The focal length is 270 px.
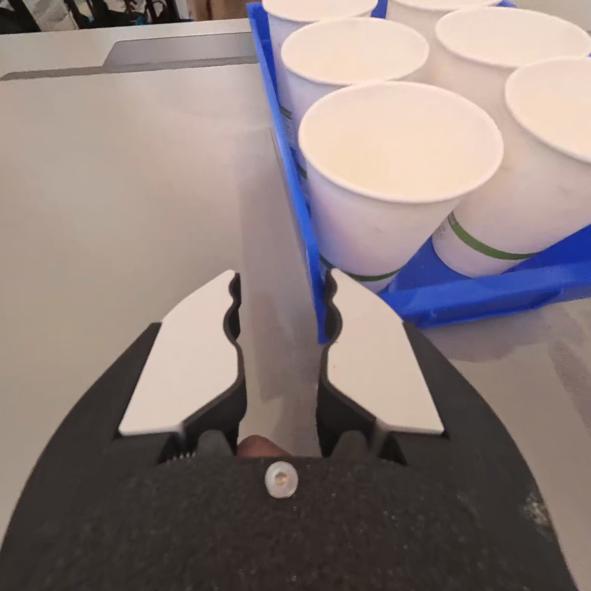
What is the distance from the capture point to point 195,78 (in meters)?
0.379

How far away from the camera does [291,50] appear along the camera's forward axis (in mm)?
159

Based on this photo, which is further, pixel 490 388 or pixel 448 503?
pixel 490 388

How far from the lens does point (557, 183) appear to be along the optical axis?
0.414 feet

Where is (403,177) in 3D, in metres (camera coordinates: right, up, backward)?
(0.048, 0.054, -0.122)

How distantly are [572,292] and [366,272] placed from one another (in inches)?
4.89

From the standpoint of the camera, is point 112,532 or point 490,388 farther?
point 490,388

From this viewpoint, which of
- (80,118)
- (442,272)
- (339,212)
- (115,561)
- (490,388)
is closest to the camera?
(115,561)

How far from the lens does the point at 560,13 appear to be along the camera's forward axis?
0.466 metres

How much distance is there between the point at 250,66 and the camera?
395mm

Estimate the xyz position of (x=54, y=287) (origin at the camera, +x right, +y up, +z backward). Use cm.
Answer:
(-19.9, 0.7, -21.4)

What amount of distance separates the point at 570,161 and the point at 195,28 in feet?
2.027

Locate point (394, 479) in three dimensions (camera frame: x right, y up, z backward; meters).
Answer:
(0.018, -0.033, -0.050)

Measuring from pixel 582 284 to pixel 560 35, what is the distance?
147mm

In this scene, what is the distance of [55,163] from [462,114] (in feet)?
1.275

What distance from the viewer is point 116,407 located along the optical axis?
0.210 ft

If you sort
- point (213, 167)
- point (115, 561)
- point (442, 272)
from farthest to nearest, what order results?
point (213, 167) > point (442, 272) > point (115, 561)

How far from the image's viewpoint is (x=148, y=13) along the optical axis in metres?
1.707

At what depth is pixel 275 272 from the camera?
0.222 metres

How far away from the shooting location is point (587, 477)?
157 mm

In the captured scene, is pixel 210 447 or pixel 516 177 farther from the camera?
pixel 516 177

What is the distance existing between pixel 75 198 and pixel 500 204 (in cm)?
35.6

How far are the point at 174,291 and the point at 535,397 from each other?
0.259 metres
